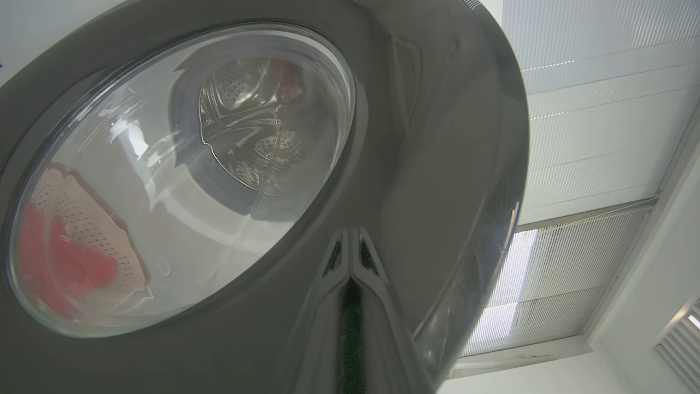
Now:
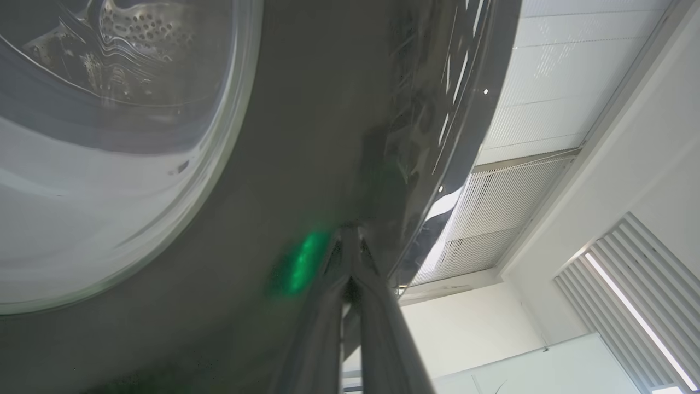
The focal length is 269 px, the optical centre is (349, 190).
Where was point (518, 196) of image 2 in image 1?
[595, 251]
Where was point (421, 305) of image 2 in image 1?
[491, 376]
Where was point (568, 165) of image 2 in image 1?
[646, 216]
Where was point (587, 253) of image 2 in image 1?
[690, 315]
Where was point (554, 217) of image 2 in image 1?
[642, 275]
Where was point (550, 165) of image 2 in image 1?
[626, 217]
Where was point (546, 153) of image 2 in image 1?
[617, 205]
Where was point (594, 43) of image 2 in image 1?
[643, 98]
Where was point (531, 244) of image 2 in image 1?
[621, 306]
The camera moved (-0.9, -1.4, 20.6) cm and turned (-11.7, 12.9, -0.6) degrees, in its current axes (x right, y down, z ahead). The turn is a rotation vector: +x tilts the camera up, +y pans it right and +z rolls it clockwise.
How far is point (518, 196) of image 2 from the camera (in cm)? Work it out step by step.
Same point in image 1: (595, 251)
Lens distortion: too large to triangulate
Depth ≈ 202.1 cm
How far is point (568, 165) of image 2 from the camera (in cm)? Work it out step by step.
Same point in image 1: (646, 216)
Lens distortion: too large to triangulate
Depth ≈ 184.5 cm
